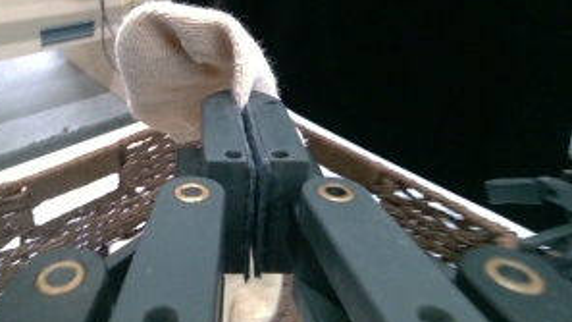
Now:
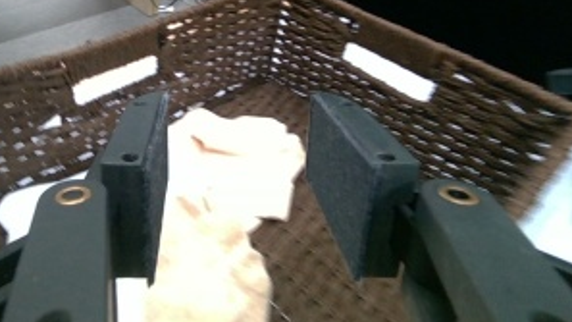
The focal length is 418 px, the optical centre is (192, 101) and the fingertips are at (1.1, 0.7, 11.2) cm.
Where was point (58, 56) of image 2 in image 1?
[19, 182]
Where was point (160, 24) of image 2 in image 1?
[120, 145]
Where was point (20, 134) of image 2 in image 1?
out of view
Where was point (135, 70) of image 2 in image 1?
[97, 188]
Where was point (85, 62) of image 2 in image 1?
[46, 185]
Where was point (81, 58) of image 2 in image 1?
[42, 182]
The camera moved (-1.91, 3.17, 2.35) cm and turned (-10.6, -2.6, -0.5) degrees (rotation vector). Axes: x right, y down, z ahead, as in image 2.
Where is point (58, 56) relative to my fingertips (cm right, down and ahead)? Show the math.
Same point in image 1: (19, 182)
Lens distortion: small
With the camera's turn undone = (19, 182) rotated by (10.6, 2.6, 0.5) degrees = (43, 102)
Disparity in y = 102 - 56 = 46 px
Pixels from centre = 102 - 101 = 1 px
Depth = (focal length * move down - pixels from centre * move ahead) / disparity = (418 * 3.17 - 1 * 2.35) / 46 = (1325.06 - 2.35) / 46 = 1322.71 / 46 = 28.8 cm
Right of the camera = (x - centre x) * depth / focal length = (58 - 192) * 28.8 / 418 = -9.2 cm
Down from the camera = (y - centre y) * depth / focal length = (56 - 101) * 28.8 / 418 = -3.1 cm
Offset = (right, down, depth) - fingertips = (-9.2, -3.1, 28.8) - (1.1, 0.7, 11.2) = (-10.3, -3.8, 17.6) cm
Between the fingers? no
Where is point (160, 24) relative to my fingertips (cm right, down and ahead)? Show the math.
Same point in image 1: (120, 145)
Lens distortion: small
With the camera's turn undone = (120, 145) rotated by (10.6, 2.6, 0.5) degrees = (140, 67)
Disparity in y = 67 - 24 = 43 px
Pixels from centre = 67 - 101 = -34 px
Depth = (focal length * move down - pixels from centre * move ahead) / disparity = (418 * 3.17 - (-34) * 2.35) / 43 = (1325.06 - (-79.9)) / 43 = 1404.96 / 43 = 32.7 cm
Right of the camera = (x - centre x) * depth / focal length = (160 - 192) * 32.7 / 418 = -2.5 cm
Down from the camera = (y - centre y) * depth / focal length = (24 - 101) * 32.7 / 418 = -6.0 cm
Offset = (right, down, depth) - fingertips = (-2.5, -6.0, 32.7) - (1.1, 0.7, 11.2) = (-3.6, -6.7, 21.5) cm
Between the fingers? no
